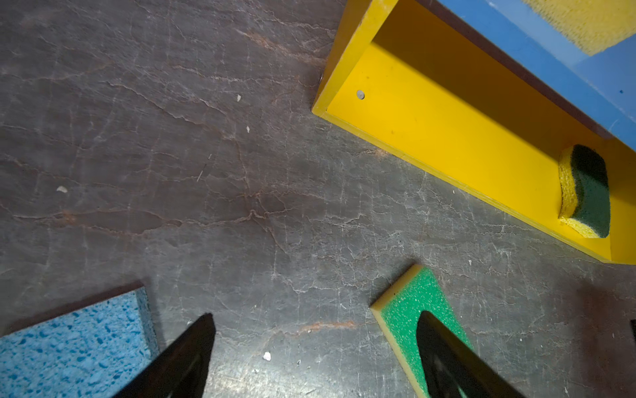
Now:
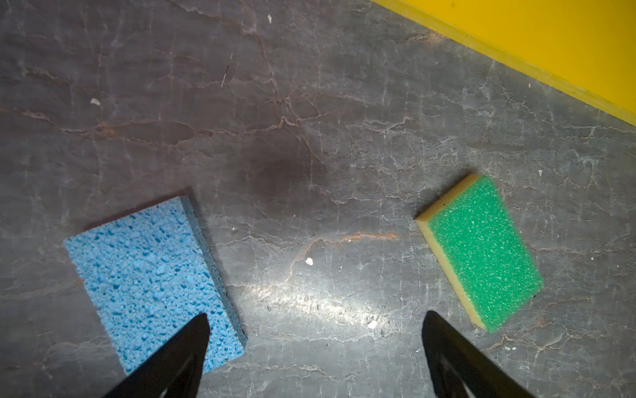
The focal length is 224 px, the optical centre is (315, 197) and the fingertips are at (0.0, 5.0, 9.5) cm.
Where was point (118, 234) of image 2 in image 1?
[52, 336]
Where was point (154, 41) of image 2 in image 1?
[138, 139]
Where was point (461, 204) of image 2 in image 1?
[408, 294]
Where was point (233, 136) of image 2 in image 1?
[201, 226]
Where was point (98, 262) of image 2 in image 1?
[16, 373]
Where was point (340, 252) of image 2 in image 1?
[299, 344]
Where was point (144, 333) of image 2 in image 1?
out of view
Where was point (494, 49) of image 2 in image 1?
[425, 165]
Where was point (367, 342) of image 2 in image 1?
out of view
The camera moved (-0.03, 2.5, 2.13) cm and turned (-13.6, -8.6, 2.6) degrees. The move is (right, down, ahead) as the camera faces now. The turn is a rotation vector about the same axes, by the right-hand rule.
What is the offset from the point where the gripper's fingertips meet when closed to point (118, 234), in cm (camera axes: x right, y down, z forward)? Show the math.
Same point in image 1: (52, 336)
Lens distortion: small, but non-square pixels can throw off triangulation
Depth by eye ~ 14.9 cm
Right of the camera ~ -13.2 cm
Down from the camera ~ 2.3 cm
From the fingertips = (right, down, depth) - fingertips = (-13.2, 2.3, 14.9) - (0.0, 5.0, 9.5) = (-13.2, -2.7, 5.4) cm
Is that point where the fingertips would close? no
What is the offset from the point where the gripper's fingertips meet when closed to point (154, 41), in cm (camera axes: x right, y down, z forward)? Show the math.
Same point in image 1: (138, 139)
Lens distortion: small, but non-square pixels can throw off triangulation
Depth by eye ~ 16.0 cm
Right of the camera ~ -11.6 cm
Down from the camera ~ -10.5 cm
From the fingertips = (right, down, depth) - fingertips = (-11.6, -10.5, 16.0) - (0.0, 5.0, 9.5) = (-11.6, -15.5, 6.5) cm
Is that point where the fingertips would close? no
